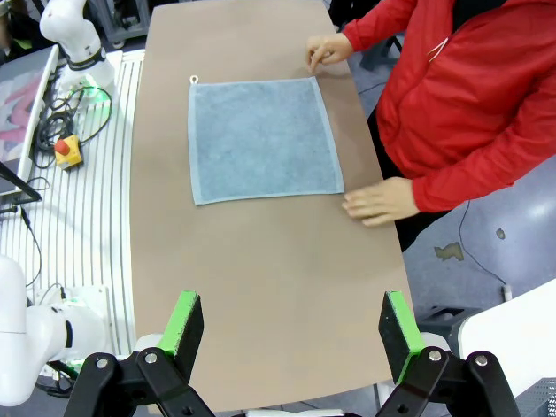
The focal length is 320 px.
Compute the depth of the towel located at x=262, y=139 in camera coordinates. I'd say 759 mm.
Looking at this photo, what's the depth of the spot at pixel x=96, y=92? It's roughly 893 mm from the lens.
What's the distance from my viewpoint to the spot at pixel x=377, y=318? That's 647 mm.
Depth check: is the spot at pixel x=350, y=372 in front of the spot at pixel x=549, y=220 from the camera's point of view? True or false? True
